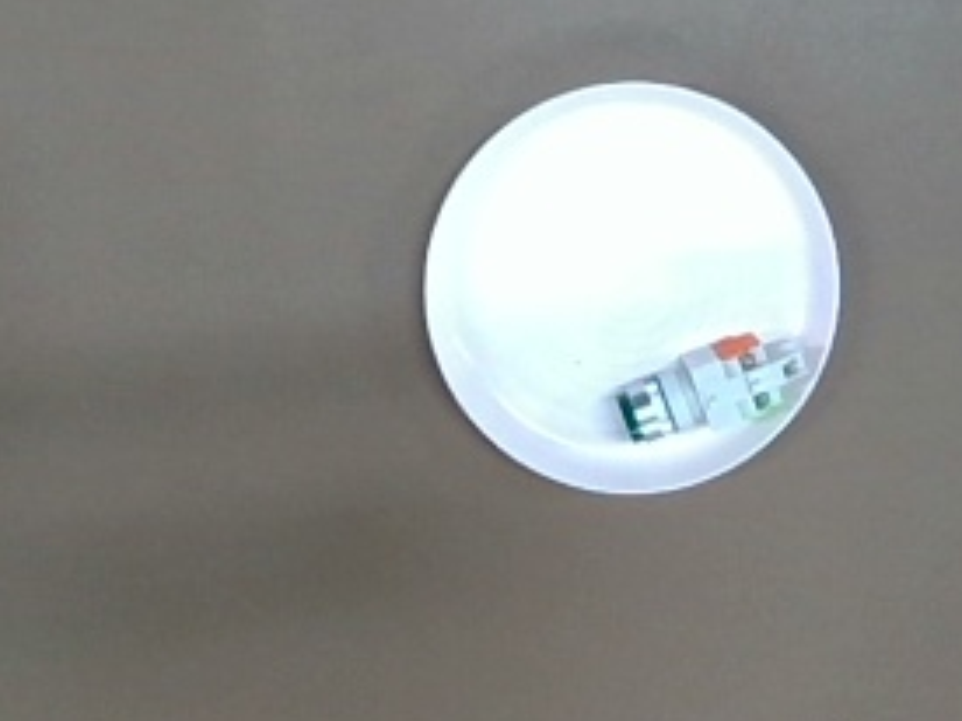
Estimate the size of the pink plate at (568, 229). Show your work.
True size ~ 18.6 cm
Opposite edges: (485, 436), (779, 142)
Size in the image = sqrt((779 - 485)**2 + (436 - 142)**2) = 416 px
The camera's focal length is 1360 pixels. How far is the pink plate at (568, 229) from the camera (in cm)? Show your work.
Distance = focal length * true size / size in the image = 1360 * 18.6 / 416 = 60.8 cm
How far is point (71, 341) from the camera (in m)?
0.630
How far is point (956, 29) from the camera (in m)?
0.606
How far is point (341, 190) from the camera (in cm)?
62.0
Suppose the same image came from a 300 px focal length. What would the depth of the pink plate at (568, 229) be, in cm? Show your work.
Distance = focal length * true size / size in the image = 300 * 18.6 / 416 = 13.4 cm
